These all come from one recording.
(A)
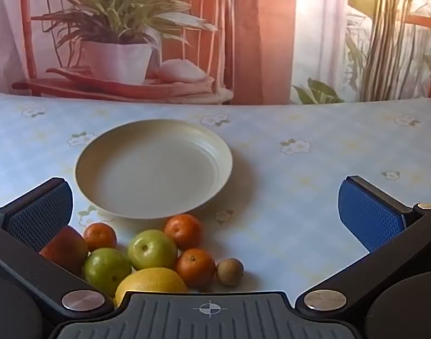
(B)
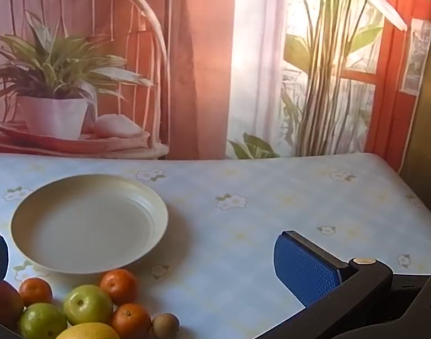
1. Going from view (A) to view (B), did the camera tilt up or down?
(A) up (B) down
(A) up
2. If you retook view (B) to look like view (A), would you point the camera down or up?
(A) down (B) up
(A) down
